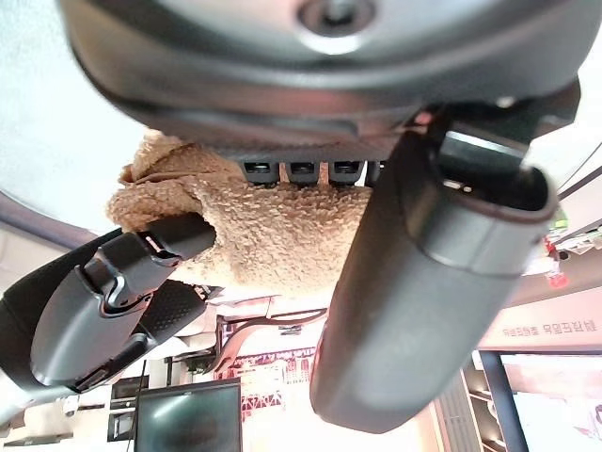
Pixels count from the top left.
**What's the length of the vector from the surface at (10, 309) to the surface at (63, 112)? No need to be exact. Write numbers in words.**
seventy-nine centimetres

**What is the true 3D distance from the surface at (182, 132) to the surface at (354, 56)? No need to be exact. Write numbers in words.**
four centimetres

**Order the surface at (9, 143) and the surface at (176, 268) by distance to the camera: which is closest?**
the surface at (176, 268)

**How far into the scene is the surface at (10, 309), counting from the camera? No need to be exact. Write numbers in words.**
seventeen centimetres

